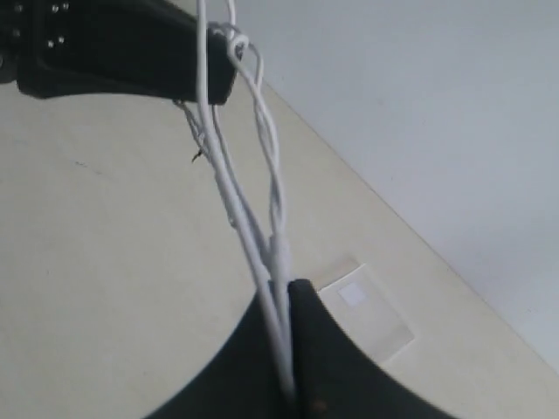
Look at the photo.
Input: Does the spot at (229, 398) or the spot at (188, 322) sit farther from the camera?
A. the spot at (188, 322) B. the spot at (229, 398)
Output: A
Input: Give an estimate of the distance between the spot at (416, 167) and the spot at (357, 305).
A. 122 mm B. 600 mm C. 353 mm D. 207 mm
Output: D
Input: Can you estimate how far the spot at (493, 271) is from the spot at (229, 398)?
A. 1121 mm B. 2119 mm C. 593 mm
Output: C
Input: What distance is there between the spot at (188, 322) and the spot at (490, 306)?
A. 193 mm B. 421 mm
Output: B
